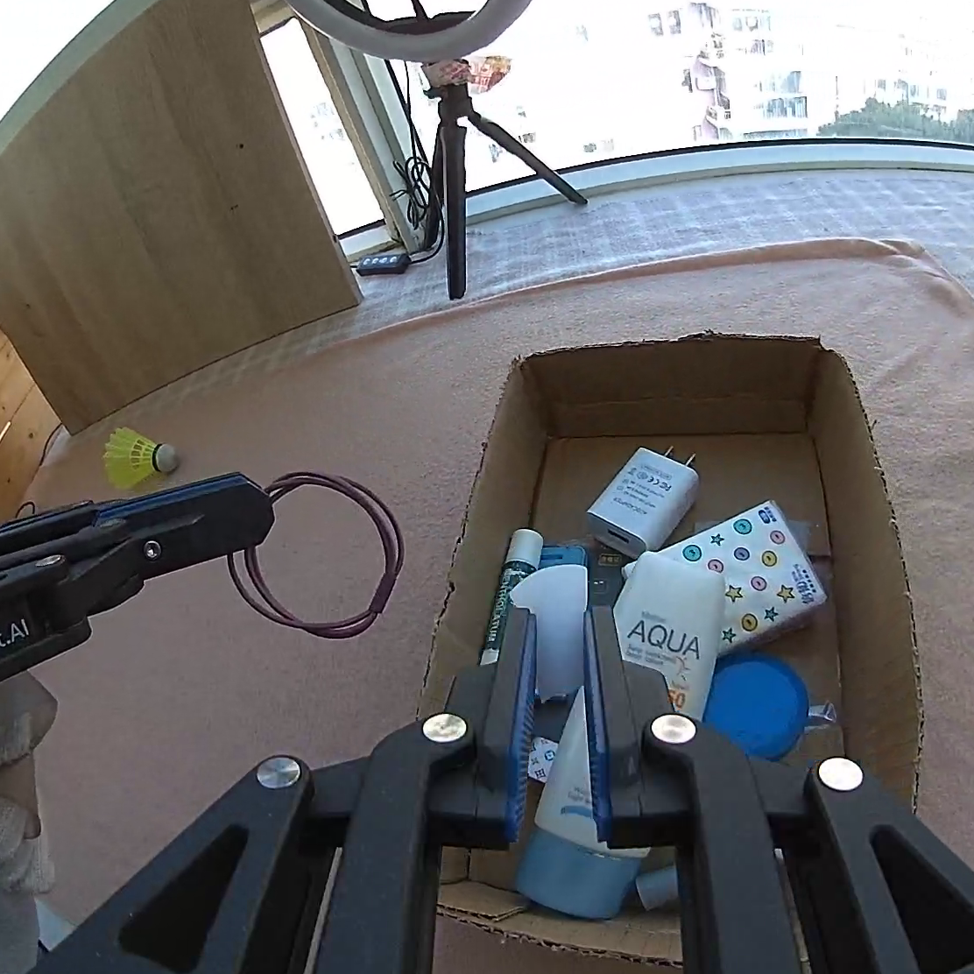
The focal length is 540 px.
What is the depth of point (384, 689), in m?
0.254
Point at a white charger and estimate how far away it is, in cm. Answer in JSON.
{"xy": [640, 506], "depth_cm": 24.6}
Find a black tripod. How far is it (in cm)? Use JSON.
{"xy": [455, 103], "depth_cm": 37.8}
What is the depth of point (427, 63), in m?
0.332
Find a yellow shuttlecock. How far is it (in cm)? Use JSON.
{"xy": [129, 455], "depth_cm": 39.3}
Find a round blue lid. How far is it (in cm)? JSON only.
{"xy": [757, 704], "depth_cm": 19.1}
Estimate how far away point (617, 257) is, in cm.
44.0
